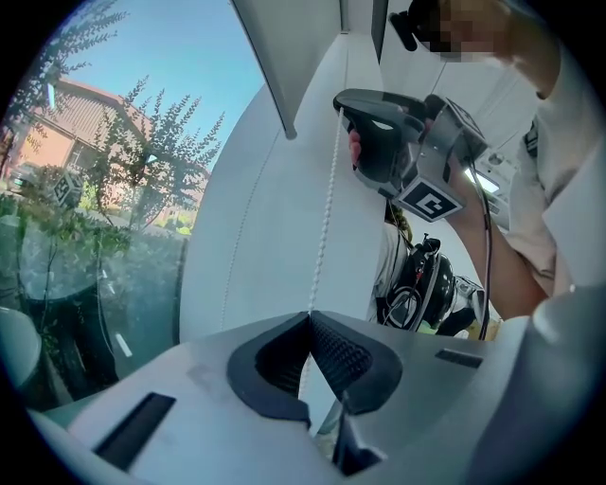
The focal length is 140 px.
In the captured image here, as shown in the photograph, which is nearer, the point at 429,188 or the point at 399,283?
the point at 429,188

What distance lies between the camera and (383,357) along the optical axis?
0.151 feet

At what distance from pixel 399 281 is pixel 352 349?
0.592 metres

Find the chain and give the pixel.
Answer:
(328, 208)

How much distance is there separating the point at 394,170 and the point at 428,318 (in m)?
0.593

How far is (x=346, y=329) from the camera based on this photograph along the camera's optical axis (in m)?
0.072

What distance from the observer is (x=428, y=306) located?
16.25 inches

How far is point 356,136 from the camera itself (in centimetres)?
15.1

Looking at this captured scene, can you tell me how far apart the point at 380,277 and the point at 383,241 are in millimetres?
142

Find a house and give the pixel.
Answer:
(85, 142)

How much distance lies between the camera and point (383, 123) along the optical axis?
0.122 m

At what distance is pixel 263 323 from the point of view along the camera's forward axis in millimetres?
81

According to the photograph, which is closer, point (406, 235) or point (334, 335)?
point (334, 335)

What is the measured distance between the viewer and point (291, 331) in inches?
3.06

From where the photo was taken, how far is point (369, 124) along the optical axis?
137 millimetres

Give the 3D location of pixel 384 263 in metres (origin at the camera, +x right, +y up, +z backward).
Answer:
(0.315, -0.084, -0.510)

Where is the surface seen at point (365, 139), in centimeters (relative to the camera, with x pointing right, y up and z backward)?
(7.6, 12.9, -14.9)

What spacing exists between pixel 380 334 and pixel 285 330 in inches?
2.06
